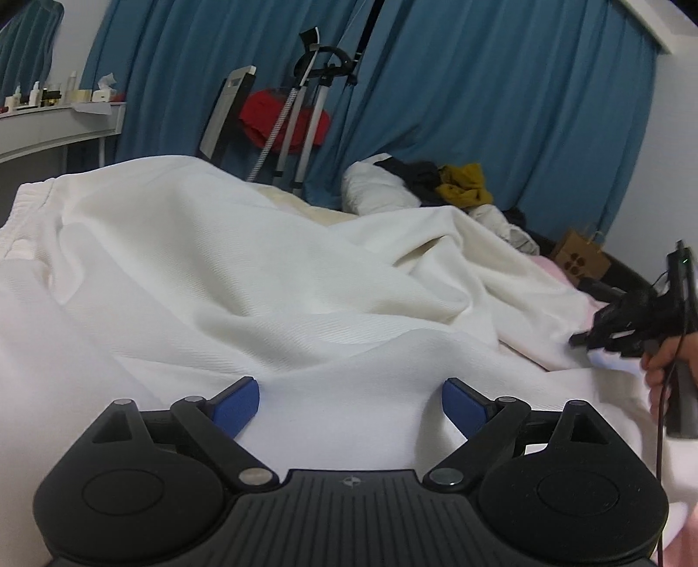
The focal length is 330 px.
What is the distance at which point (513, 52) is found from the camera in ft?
3.691

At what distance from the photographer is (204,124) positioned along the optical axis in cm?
122.3

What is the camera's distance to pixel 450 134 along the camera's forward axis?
4.505ft

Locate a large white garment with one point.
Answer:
[227,278]

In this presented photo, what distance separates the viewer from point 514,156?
56.68 inches

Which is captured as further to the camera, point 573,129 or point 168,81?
point 573,129

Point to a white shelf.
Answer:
(53, 126)

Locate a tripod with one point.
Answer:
(287, 137)

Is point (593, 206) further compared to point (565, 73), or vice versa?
point (593, 206)

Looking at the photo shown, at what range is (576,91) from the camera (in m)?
1.196

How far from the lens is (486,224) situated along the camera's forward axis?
3.564ft

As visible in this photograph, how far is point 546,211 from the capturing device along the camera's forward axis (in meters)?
1.584

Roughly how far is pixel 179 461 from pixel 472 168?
145.4cm

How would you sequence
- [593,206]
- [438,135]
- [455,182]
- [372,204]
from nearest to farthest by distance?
[372,204] → [455,182] → [438,135] → [593,206]

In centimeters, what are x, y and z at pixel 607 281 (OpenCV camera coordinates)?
(140.4, -13.1, 139.5)

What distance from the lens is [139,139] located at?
1189 millimetres

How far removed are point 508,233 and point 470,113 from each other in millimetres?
696

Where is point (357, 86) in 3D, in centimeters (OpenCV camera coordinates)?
(2.4, -96.9, 122.2)

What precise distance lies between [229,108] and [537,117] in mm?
1489

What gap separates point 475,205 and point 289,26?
113.8cm
